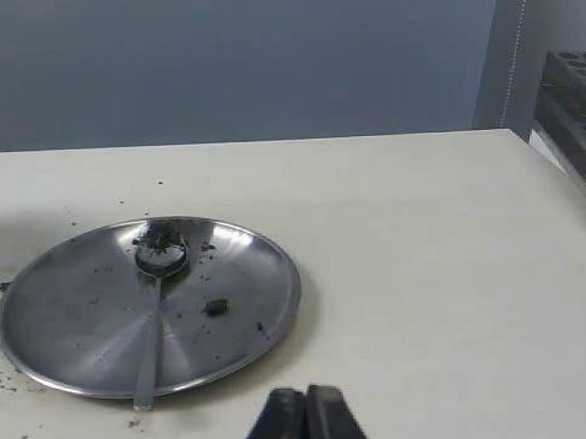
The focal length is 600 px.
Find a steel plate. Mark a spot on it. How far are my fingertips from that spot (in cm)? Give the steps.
Where the fingertips would meet: pixel (305, 430), depth ~ 12.0 cm
Steel plate: pixel (52, 320), depth ~ 41.2 cm
Ahead = object depth - fingertip depth = 41.2 - 12.0 = 29.2 cm
Right of the fingertips ~ -17.3 cm
Down from the fingertips ~ 0.2 cm
Distance = sqrt(ahead**2 + right**2 + down**2) = sqrt(29.2**2 + (-17.3)**2 + 0.2**2) = 33.9 cm
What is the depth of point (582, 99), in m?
0.57
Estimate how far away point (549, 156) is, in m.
0.66
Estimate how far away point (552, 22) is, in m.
0.84
